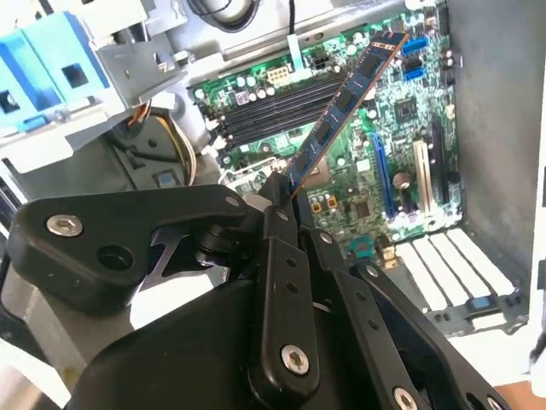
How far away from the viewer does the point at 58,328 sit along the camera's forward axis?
0.205 ft

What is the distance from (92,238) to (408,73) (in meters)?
0.324

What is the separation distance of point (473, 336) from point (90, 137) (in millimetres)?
340

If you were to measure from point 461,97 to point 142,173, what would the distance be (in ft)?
1.123

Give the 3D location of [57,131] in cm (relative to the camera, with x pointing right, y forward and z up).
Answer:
(-12.5, 19.5, 4.2)

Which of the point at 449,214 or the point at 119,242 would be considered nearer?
the point at 119,242

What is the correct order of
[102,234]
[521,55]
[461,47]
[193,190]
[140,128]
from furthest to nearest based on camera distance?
[140,128], [461,47], [521,55], [193,190], [102,234]

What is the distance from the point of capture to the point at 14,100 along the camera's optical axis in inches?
7.31

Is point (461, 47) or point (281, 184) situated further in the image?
point (461, 47)

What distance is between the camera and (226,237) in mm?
108

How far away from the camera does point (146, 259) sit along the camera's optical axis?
0.073 metres

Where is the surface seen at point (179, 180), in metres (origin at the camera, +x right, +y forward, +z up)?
(-0.105, 0.384, 0.027)

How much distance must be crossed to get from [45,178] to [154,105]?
0.113 meters

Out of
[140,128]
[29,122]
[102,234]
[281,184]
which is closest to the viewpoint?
[102,234]

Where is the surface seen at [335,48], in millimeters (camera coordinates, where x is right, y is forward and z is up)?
(59, 311, 145)

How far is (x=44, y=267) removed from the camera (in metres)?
0.064

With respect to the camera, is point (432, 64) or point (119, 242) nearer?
point (119, 242)

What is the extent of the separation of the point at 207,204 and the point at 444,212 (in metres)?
0.367

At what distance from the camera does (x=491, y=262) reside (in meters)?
0.347

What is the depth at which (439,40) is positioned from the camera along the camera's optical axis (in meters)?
0.309

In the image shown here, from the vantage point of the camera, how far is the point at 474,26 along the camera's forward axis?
0.269 metres

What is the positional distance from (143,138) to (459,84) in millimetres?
322

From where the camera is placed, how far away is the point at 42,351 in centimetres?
7.1
